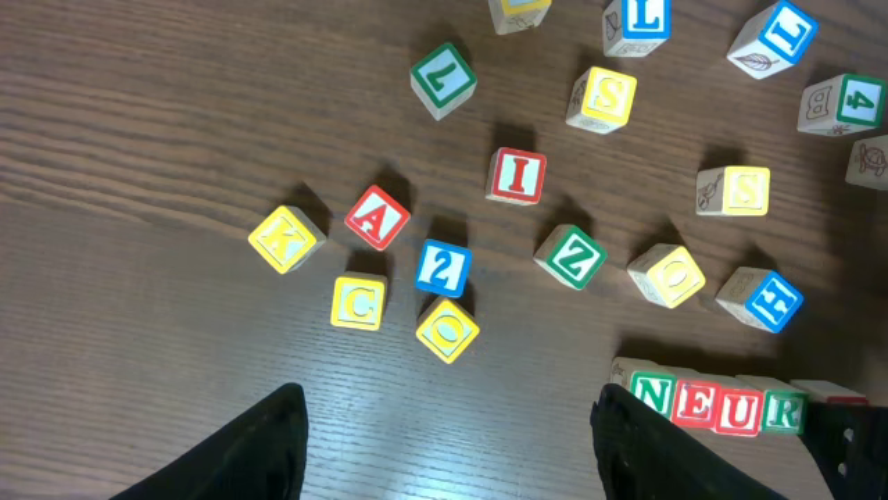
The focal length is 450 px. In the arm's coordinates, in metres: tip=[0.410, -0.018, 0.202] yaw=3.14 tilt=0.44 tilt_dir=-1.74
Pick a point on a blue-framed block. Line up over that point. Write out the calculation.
Blue-framed block: pixel (436, 286)
Spot straight below the gripper: (421, 292)
Gap right in the image ~ 0.009 m
Gap up in the image ~ 0.008 m
Image right, in the arm's axes = (cos(yaw), sin(yaw)) = (cos(3.14), sin(3.14)) = (-1.000, 0.002)
Image up, in the arm's axes = (-sin(yaw), cos(yaw)) = (-0.002, -1.000)
Move = gap right * image right + gap up * image up = 0.009 * (-1.000, 0.002) + 0.008 * (-0.002, -1.000) = (-0.009, -0.008) m
Goal = tip + move = (0.410, -0.018) + (-0.009, -0.008) = (0.401, -0.026) m
Length of the move = sqrt((-0.009)**2 + (-0.008)**2) = 0.012 m
Already lined up (within 0.02 m)? 0.012 < 0.02, so yes
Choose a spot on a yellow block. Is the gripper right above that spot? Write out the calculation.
Yellow block: pixel (448, 331)
Spot straight below the gripper: (421, 292)
Gap right in the image ~ 0.017 m
Gap up in the image ~ -0.020 m
Image right, in the arm's axes = (cos(yaw), sin(yaw)) = (cos(3.14), sin(3.14)) = (-1.000, 0.002)
Image up, in the arm's axes = (-sin(yaw), cos(yaw)) = (-0.002, -1.000)
Move = gap right * image right + gap up * image up = 0.017 * (-1.000, 0.002) + (-0.020) * (-0.002, -1.000) = (-0.017, 0.020) m
Goal = tip + move = (0.410, -0.018) + (-0.017, 0.020) = (0.393, 0.002) m
Length of the move = sqrt((-0.017)**2 + 0.020**2) = 0.026 m
Lined up (within 0.02 m)? 0.026 >= 0.02, so no
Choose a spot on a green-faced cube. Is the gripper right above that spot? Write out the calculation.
Green-faced cube: pixel (441, 77)
Spot straight below the gripper: (421, 292)
Gap right in the image ~ 0.011 m
Gap up in the image ~ 0.132 m
Image right, in the arm's axes = (cos(yaw), sin(yaw)) = (cos(3.14), sin(3.14)) = (-1.000, 0.002)
Image up, in the arm's axes = (-sin(yaw), cos(yaw)) = (-0.002, -1.000)
Move = gap right * image right + gap up * image up = 0.011 * (-1.000, 0.002) + 0.132 * (-0.002, -1.000) = (-0.011, -0.132) m
Goal = tip + move = (0.410, -0.018) + (-0.011, -0.132) = (0.399, -0.150) m
Length of the move = sqrt((-0.011)**2 + (-0.132)**2) = 0.132 m
Lined up (within 0.02 m)? 0.132 >= 0.02, so no
